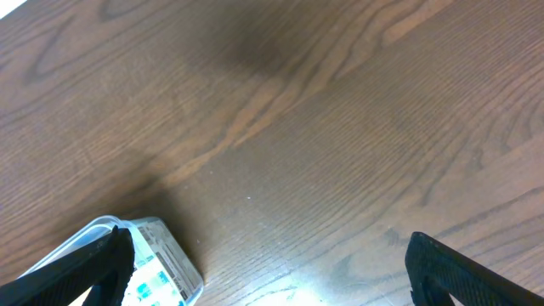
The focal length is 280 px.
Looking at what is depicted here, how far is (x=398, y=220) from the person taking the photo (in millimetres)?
314

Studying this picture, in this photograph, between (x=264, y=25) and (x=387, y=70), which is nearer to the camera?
(x=387, y=70)

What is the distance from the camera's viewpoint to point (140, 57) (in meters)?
0.367

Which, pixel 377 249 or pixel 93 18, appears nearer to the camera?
pixel 377 249

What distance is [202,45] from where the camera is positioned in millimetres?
359

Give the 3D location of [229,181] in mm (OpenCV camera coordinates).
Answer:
(-50, 36, 339)

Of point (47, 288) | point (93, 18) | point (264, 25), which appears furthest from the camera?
point (93, 18)

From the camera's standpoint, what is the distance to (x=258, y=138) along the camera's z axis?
34.0 cm

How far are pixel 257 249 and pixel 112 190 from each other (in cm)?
20.2

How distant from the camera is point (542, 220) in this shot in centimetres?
29.9

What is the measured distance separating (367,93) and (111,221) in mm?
305

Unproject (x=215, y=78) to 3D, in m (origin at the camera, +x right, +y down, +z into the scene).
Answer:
(-0.069, -0.094, 0.353)

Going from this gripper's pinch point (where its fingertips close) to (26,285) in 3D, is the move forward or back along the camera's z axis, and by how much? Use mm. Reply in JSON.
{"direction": "back", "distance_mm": 36}

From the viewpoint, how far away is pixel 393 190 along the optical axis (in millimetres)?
318

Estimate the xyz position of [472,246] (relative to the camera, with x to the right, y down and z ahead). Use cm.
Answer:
(22.6, 10.5, 30.4)

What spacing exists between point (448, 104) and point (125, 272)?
0.357 m

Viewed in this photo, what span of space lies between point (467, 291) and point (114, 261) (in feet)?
0.321

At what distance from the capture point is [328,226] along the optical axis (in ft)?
1.057

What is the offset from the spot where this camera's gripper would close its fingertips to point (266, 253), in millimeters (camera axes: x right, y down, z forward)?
(-3, 86, 232)

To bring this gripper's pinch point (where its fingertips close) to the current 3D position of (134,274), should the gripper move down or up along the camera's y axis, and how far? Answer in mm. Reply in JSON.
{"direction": "down", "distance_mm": 90}

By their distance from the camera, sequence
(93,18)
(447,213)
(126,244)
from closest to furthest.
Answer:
(126,244), (447,213), (93,18)

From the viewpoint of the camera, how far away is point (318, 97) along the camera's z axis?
0.337 metres

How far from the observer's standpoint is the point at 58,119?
37.2 centimetres

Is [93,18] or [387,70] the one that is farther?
[93,18]

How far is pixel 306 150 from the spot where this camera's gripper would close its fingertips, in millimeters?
245

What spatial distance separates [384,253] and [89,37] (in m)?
0.473

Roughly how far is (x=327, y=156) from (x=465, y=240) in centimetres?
17.8
